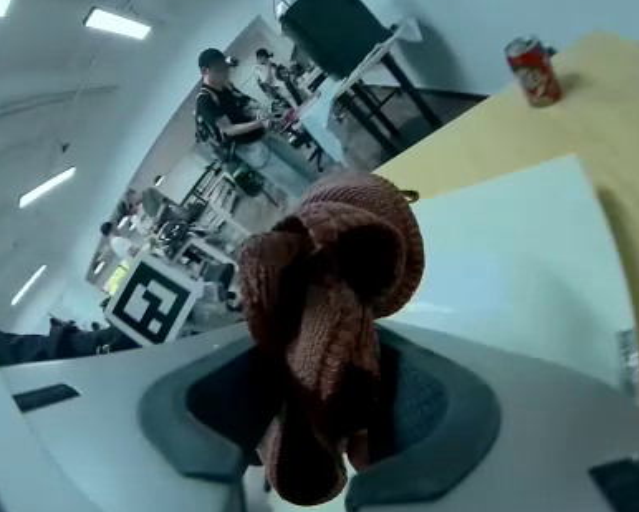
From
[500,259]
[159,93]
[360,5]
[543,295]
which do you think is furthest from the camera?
[159,93]

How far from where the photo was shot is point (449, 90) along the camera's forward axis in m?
1.48

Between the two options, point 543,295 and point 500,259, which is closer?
point 543,295

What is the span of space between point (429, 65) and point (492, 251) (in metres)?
1.98

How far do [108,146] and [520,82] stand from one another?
5791 mm

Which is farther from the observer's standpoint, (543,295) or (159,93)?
(159,93)

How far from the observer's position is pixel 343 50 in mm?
1033

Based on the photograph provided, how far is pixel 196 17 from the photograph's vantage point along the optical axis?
9.006 ft

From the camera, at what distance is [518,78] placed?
0.708 feet

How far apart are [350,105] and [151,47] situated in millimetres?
4285

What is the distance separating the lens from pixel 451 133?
35.4 cm

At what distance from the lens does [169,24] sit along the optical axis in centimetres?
270.4

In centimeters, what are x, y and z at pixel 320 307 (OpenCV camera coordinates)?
(0.0, 1.6, 7.8)

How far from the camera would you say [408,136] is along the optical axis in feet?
5.93

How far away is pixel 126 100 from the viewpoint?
3.30m

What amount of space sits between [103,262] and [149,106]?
3.09m

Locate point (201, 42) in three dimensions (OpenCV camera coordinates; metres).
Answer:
(-2.092, -3.493, 3.023)
